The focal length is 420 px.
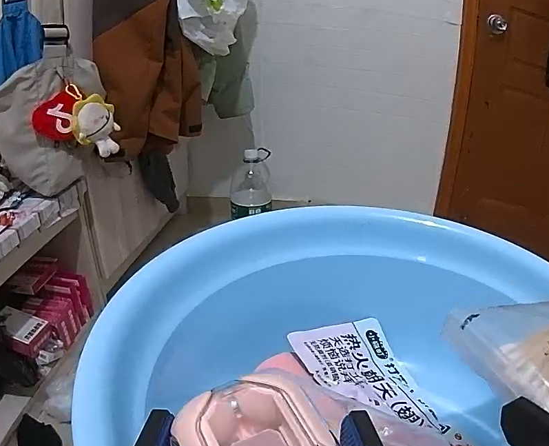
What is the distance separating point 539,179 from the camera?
1.437 m

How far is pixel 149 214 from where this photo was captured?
4.447 ft

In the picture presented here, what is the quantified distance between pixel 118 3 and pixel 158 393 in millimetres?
910

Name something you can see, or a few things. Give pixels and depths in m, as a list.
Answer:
- flat white printed snack packet (371,369): 0.235 m

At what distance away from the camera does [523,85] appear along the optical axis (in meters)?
1.315

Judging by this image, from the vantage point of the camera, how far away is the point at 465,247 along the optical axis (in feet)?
0.811

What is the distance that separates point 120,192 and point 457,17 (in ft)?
4.138

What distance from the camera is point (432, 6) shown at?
1287 millimetres

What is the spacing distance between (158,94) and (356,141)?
2.725 feet

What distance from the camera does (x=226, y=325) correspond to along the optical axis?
0.729 ft

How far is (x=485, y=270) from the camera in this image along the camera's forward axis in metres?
0.239

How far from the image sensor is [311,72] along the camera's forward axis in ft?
4.861

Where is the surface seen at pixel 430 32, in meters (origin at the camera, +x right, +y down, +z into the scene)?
(0.542, -0.697, 1.329)

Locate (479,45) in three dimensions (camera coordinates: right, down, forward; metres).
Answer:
(0.716, -0.668, 1.298)

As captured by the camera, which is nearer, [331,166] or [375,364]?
[375,364]

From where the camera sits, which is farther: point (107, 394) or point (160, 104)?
point (160, 104)

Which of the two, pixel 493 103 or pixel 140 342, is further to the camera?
pixel 493 103

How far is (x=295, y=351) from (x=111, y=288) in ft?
3.519
